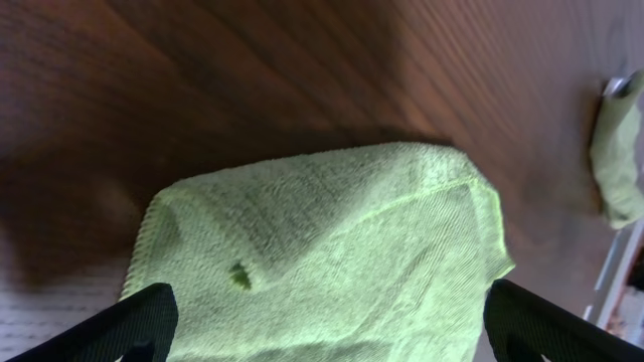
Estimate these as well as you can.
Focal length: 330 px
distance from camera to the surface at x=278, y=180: 11.6 centimetres
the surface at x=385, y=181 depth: 15.1 centimetres
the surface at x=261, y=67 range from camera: 12.1 centimetres
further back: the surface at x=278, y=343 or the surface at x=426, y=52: The surface at x=426, y=52
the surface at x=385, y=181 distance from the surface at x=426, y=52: 7.9 centimetres
